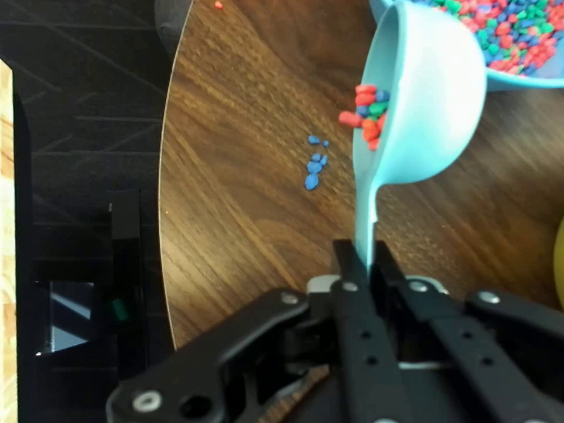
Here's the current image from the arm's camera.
Which has the larger distance to the camera, the blue measuring cup seen at (434, 100) or pixel (93, 240)? -> Pixel (93, 240)
What's the distance to pixel (63, 87) from the camera position? -> 126.8 cm
how far away is pixel (111, 313) from the camera in this shot -> 111.5 cm
What's the distance to pixel (89, 367) from the camera position? -> 113.7 cm
Compute the norm of the vector from pixel (89, 367) to the blue measuring cup seen at (434, 100). -> 122.6 cm
the depth at pixel (367, 224)? -> 15.0 cm
